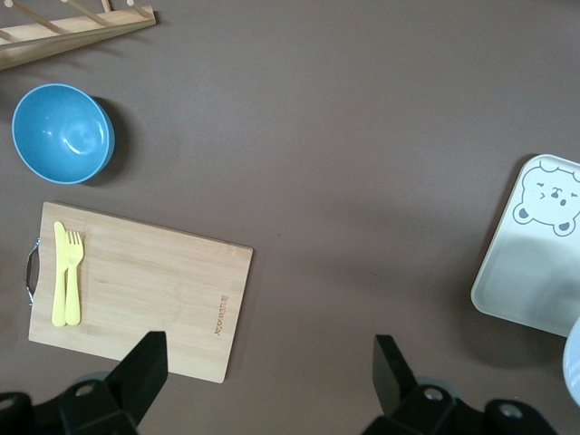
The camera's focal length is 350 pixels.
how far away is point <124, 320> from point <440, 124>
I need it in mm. 581
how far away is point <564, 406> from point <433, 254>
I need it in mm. 360
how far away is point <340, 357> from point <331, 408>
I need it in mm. 96
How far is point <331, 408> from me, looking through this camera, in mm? 600
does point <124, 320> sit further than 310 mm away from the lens yes
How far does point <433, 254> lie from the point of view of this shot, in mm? 557
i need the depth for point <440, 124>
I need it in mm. 524
